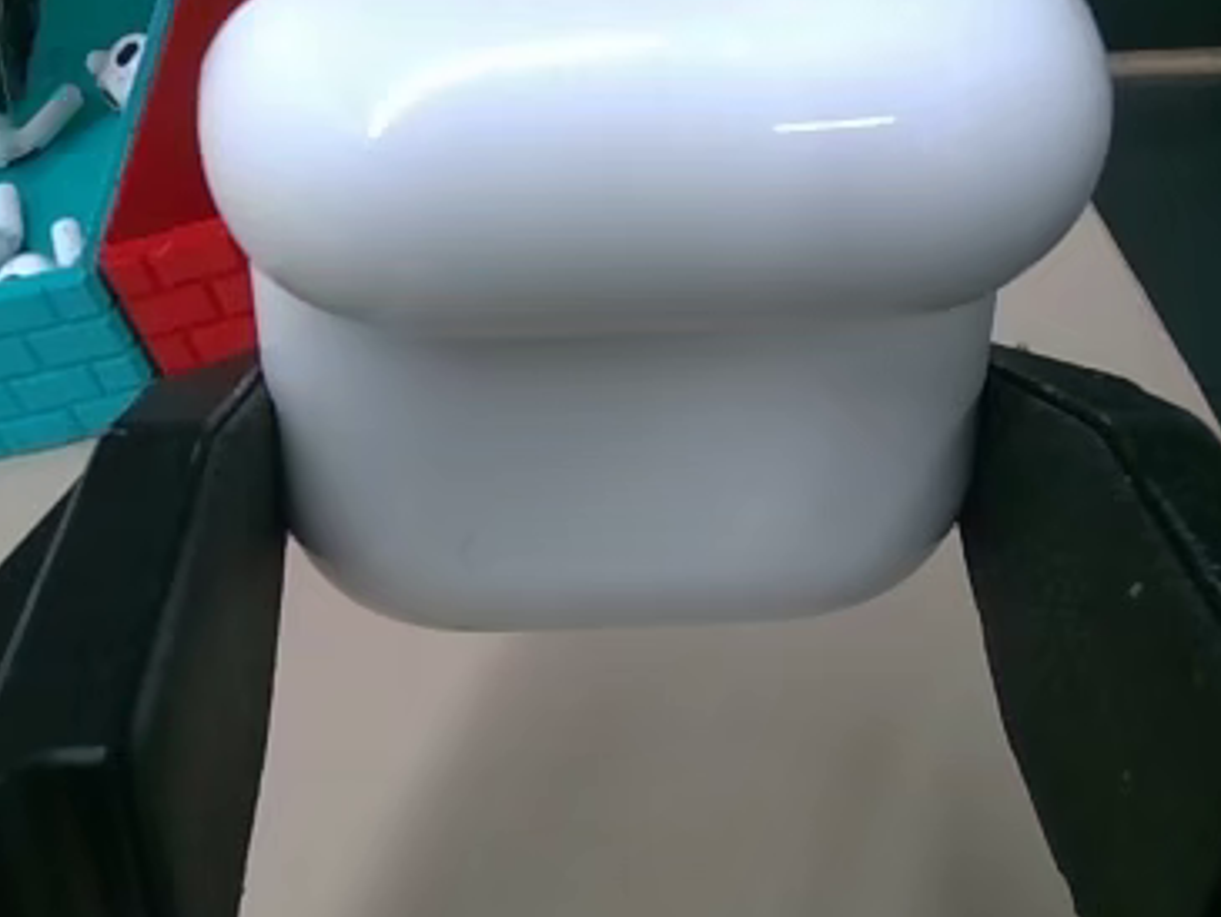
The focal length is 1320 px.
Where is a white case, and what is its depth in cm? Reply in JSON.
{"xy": [653, 299], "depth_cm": 7.3}
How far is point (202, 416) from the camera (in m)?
0.082
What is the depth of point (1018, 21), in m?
0.071
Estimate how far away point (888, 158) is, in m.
0.069
